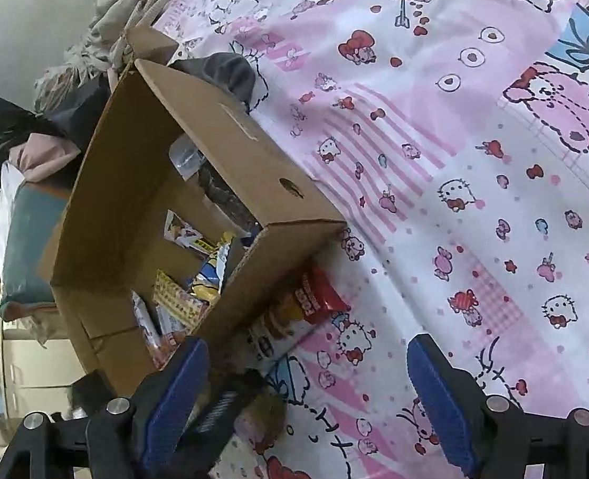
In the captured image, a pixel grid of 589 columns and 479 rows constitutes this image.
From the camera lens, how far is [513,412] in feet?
0.196

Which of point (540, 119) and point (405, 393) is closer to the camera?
point (540, 119)

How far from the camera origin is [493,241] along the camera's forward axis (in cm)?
14.3

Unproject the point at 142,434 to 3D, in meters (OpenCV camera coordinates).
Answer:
(-0.038, 0.047, 0.063)

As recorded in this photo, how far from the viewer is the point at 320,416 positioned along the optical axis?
0.673 ft

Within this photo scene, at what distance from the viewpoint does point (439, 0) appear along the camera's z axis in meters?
0.163

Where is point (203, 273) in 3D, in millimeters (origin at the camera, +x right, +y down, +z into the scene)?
(-68, 25, 237)

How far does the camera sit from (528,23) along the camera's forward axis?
0.403ft

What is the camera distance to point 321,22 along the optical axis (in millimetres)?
236

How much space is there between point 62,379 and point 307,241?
2794mm

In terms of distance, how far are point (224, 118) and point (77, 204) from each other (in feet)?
0.555

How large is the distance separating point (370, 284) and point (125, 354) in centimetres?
28.9

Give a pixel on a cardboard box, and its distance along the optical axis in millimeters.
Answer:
[236, 178], 152 millimeters

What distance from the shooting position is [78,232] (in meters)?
0.285

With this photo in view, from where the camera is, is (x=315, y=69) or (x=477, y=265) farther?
(x=315, y=69)

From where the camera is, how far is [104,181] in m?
0.265

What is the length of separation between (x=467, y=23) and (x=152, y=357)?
0.420 metres

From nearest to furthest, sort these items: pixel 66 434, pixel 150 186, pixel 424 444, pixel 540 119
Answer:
pixel 66 434
pixel 540 119
pixel 424 444
pixel 150 186
